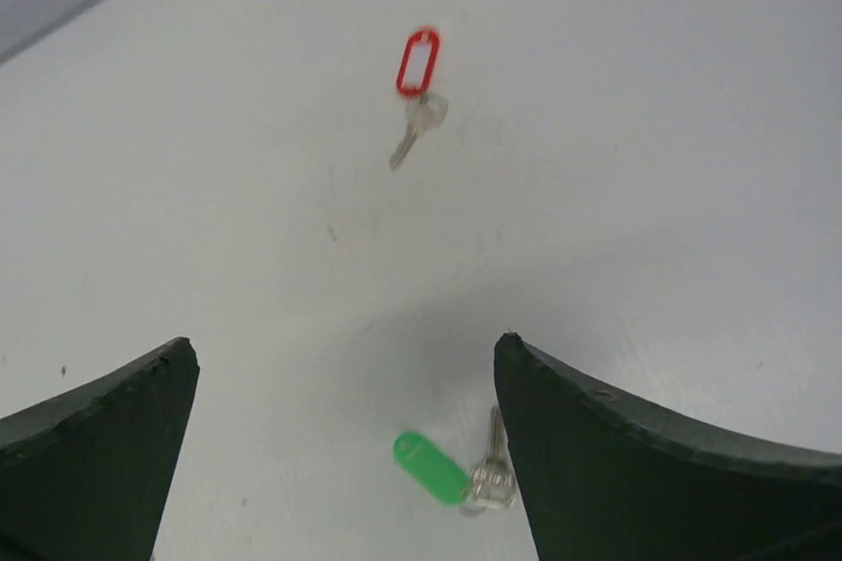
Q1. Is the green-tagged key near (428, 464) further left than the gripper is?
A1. Nope.

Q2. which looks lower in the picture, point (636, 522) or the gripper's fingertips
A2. Point (636, 522).

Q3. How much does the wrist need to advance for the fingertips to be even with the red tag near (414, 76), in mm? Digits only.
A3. 226

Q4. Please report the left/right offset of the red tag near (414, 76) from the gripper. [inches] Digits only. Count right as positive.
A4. 1.7

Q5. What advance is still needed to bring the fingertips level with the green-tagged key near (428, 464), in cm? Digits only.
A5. 2.3

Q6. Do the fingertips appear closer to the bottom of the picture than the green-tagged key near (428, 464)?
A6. Nope.

